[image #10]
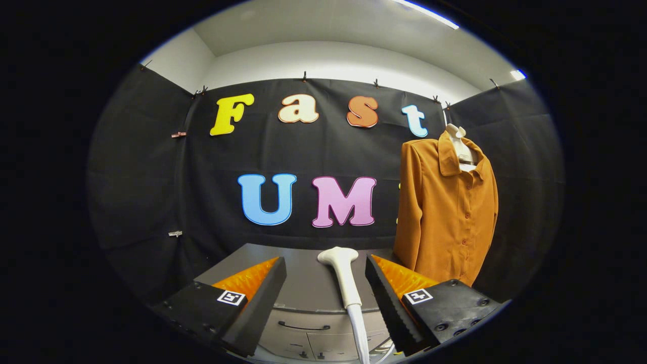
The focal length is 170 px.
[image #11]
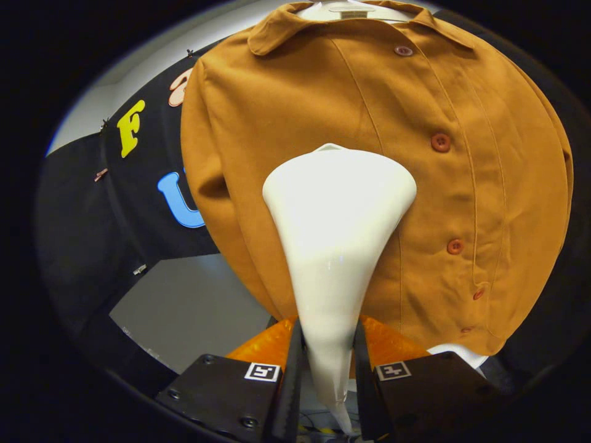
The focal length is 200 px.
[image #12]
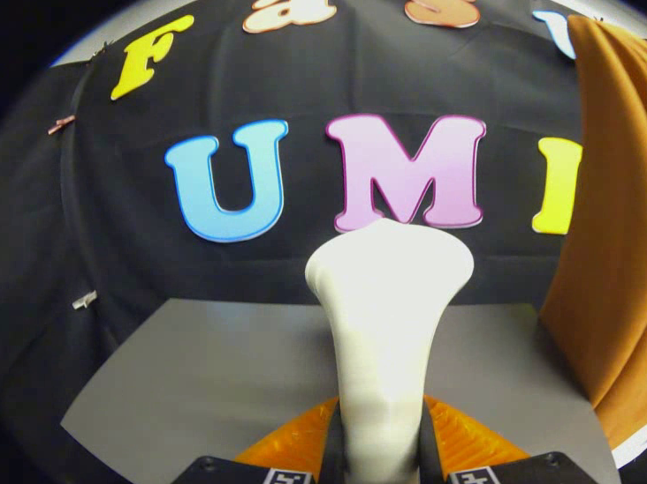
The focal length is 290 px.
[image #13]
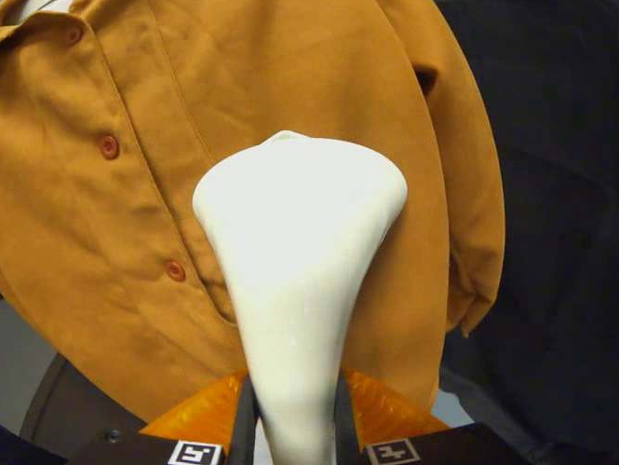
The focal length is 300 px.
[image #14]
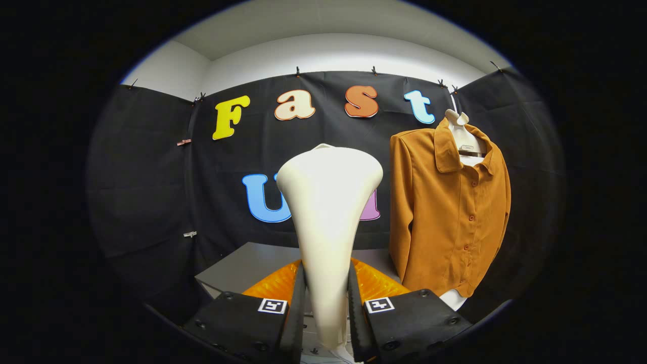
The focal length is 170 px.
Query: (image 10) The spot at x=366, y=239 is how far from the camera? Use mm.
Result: 926
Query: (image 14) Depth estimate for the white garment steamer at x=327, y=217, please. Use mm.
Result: 118
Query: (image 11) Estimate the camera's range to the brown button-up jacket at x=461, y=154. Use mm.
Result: 106
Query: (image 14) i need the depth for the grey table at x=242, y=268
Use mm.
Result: 398
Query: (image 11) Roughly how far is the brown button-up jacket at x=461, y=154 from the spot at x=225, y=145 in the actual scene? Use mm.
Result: 196
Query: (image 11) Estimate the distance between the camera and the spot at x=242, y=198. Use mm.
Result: 171
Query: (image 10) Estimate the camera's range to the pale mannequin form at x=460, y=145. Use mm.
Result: 404
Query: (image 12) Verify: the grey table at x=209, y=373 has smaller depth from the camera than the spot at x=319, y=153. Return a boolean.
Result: True
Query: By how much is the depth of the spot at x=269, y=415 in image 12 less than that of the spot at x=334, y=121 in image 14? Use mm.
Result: 652
